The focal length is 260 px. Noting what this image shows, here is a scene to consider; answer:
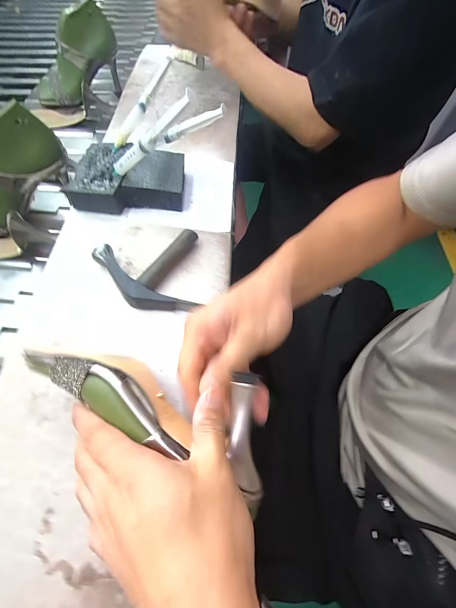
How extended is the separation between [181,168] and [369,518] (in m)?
0.526

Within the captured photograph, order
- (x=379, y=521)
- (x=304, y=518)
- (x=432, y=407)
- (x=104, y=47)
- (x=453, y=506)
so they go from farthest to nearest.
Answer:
(x=104, y=47)
(x=304, y=518)
(x=379, y=521)
(x=432, y=407)
(x=453, y=506)

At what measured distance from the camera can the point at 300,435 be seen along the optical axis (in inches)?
15.10

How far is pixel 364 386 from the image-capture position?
0.332 meters

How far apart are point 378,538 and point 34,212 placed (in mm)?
708

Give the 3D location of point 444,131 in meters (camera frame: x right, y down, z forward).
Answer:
(0.780, -0.610, 1.134)

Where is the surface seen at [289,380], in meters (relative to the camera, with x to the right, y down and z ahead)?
(0.095, 0.129, 0.416)

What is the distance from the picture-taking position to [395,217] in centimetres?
33.8

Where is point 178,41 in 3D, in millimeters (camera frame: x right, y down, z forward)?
(-103, -492, 563)

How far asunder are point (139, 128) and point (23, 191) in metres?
0.213

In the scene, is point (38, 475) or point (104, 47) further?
point (104, 47)

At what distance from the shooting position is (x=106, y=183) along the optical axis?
39.7cm

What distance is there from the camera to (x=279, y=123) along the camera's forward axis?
22.11 inches

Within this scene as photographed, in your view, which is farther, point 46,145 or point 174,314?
point 46,145

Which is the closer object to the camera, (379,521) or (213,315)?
(213,315)

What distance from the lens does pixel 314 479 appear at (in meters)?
0.342

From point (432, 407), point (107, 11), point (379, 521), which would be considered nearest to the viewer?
point (432, 407)

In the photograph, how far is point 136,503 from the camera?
12.4cm

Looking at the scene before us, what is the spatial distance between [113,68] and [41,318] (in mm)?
660

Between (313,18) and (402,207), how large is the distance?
1.952 feet

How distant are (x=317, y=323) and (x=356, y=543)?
299 mm

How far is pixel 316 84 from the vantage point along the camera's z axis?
0.501 m

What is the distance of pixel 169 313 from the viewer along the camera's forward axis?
12.56 inches
